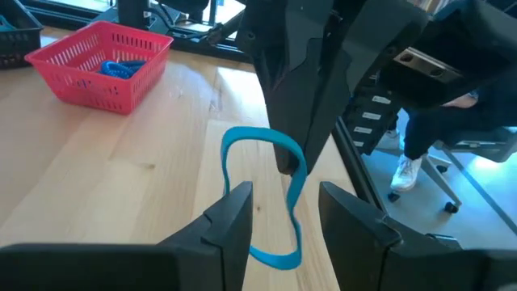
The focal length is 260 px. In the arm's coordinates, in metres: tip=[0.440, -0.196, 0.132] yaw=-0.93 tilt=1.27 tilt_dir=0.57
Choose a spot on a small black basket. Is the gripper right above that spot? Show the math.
Small black basket: pixel (20, 41)
Spot straight below the gripper: (285, 193)
Gap right in the image ≈ -0.313 m
Gap up in the image ≈ 0.276 m
Image right, in the arm's axes = (cos(yaw), sin(yaw)) = (cos(-0.93), sin(-0.93)) = (0.598, -0.802)
Image up, in the arm's axes = (-sin(yaw), cos(yaw)) = (0.802, 0.598)
Move = gap right × image right + gap up × image up = -0.313 × (0.598, -0.802) + 0.276 × (0.802, 0.598) = (0.034, 0.416) m
Target = tip + move = (0.440, -0.196) + (0.034, 0.416) = (0.474, 0.220) m
Distance to move = √(0.034² + 0.416²) = 0.417 m
Lined up (within 0.02 m)? 0.417 ≥ 0.02, so no
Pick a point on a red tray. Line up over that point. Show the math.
Red tray: pixel (105, 43)
Spot straight below the gripper: (285, 193)
Gap right in the image ≈ -0.239 m
Gap up in the image ≈ 0.343 m
Image right, in the arm's axes = (cos(yaw), sin(yaw)) = (cos(-0.93), sin(-0.93)) = (0.598, -0.802)
Image up, in the arm's axes = (-sin(yaw), cos(yaw)) = (0.802, 0.598)
Move = gap right × image right + gap up × image up = -0.239 × (0.598, -0.802) + 0.343 × (0.802, 0.598) = (0.132, 0.397) m
Target = tip + move = (0.440, -0.196) + (0.132, 0.397) = (0.572, 0.201) m
Distance to move = √(0.132² + 0.397²) = 0.418 m
Lined up before the move (within 0.02 m)? 0.418 ≥ 0.02, so no
